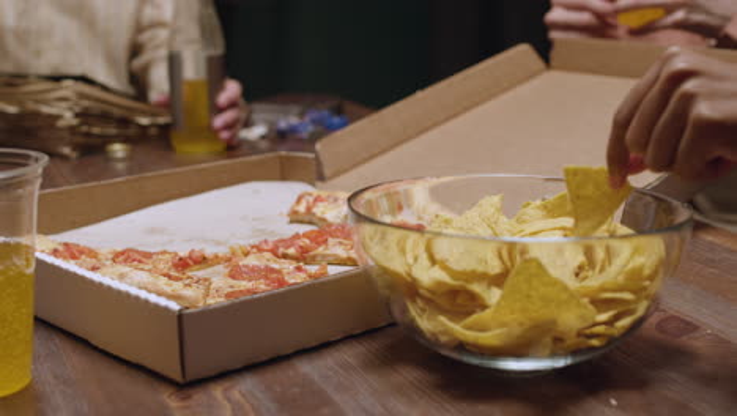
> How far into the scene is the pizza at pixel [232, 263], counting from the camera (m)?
approximately 1.130 meters
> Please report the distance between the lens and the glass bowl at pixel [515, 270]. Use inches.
approximately 32.7 inches
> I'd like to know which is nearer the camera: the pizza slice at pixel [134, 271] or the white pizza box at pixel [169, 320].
the white pizza box
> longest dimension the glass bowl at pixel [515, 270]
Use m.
approximately 0.221 meters
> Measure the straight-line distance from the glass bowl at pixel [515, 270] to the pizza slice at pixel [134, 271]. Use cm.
approximately 37.1 centimeters
